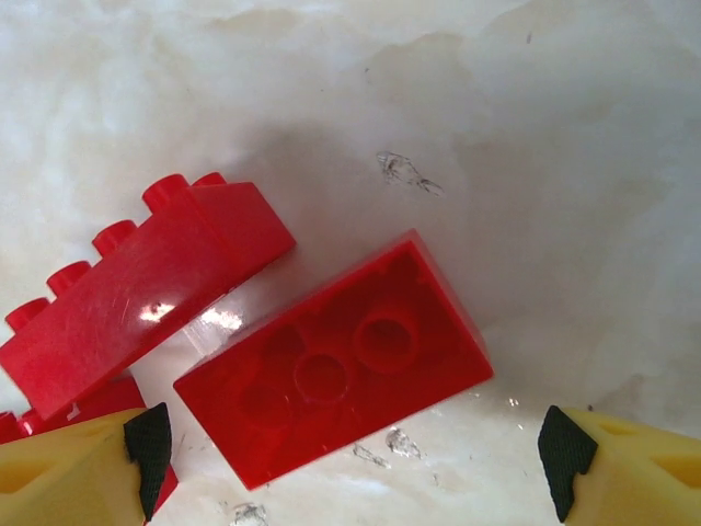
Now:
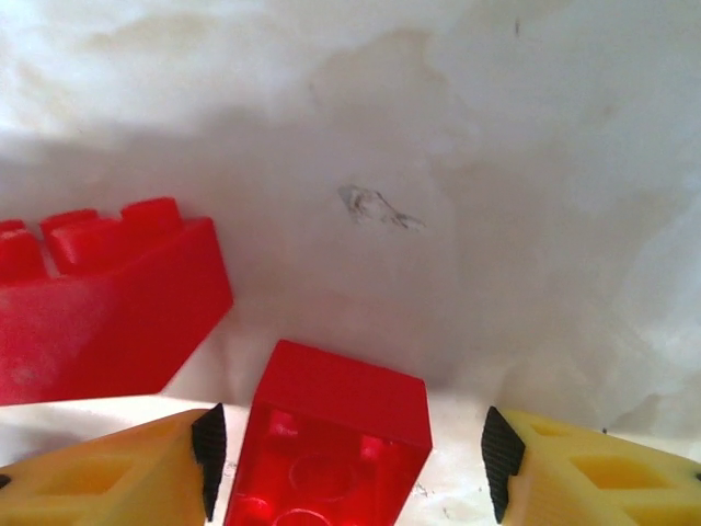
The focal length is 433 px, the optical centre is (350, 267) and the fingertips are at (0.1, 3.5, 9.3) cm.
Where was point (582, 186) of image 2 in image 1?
[576, 169]
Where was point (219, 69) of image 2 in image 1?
[300, 51]
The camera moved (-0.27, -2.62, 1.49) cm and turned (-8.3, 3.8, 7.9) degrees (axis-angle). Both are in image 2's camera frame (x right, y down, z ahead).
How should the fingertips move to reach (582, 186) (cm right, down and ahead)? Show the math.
In image 1: (576, 169)
Lens distortion: small
Without the rotation = (576, 169) rotated by (8.3, -3.8, -7.9) degrees = (531, 75)
Shift in y = 75 - 186 = -111 px
Pixels from centre = 75 - 267 = -192 px
Depth = (focal length * move down - pixels from centre * move ahead) / shift = (433 * (-2.62) - (-192) * 1.49) / (-111) = (-1134.46 - (-286.08)) / (-111) = -848.38 / (-111) = 7.6 cm
Right of the camera = (x - centre x) * depth / focal length = (582 - 350) * 7.6 / 433 = 4.1 cm
Down from the camera = (y - centre y) * depth / focal length = (186 - 267) * 7.6 / 433 = -1.4 cm
Offset = (right, down, depth) - fingertips = (4.1, -1.4, 7.6) - (0.1, 3.5, 9.3) = (4.0, -4.9, -1.7) cm
Between the fingers? no
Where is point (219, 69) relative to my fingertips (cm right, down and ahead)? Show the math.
In image 1: (300, 51)
Lens distortion: small
Without the rotation = (300, 51) rotated by (8.3, -3.8, -7.9) degrees = (228, -25)
Shift in y = -25 - 69 = -94 px
Pixels from centre = -25 - 267 = -292 px
Depth = (focal length * move down - pixels from centre * move ahead) / shift = (433 * (-2.62) - (-292) * 1.49) / (-94) = (-1134.46 - (-435.08)) / (-94) = -699.38 / (-94) = 7.4 cm
Right of the camera = (x - centre x) * depth / focal length = (219 - 350) * 7.4 / 433 = -2.2 cm
Down from the camera = (y - centre y) * depth / focal length = (69 - 267) * 7.4 / 433 = -3.4 cm
Offset = (right, down, depth) - fingertips = (-2.2, -3.4, 7.4) - (0.1, 3.5, 9.3) = (-2.3, -6.9, -1.9) cm
Between the fingers? no
